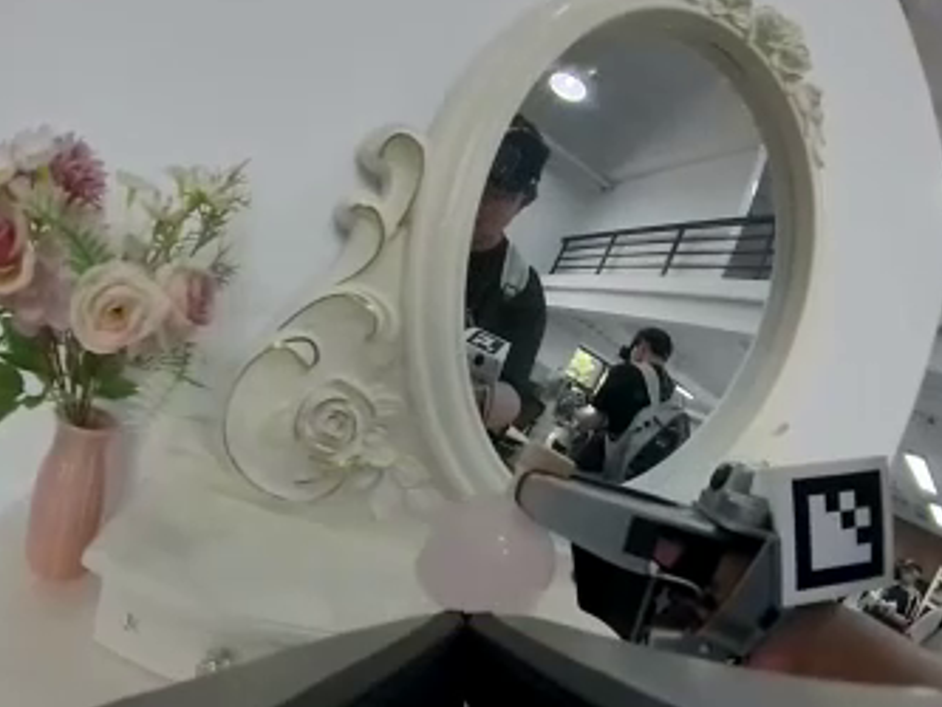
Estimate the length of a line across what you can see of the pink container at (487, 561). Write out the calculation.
True size ≈ 7.9 cm
Edges: (420, 552), (555, 552)
Apparent size = 555 - 420 = 135 px
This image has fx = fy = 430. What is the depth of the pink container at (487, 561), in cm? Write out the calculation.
Depth = focal length × true size / apparent size = 430 × 7.9 / 135 = 25.2 cm
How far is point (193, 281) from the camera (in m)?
0.171
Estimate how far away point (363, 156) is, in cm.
29.2
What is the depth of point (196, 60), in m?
0.244
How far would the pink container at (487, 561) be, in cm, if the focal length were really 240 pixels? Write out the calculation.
Depth = focal length × true size / apparent size = 240 × 7.9 / 135 = 14.0 cm
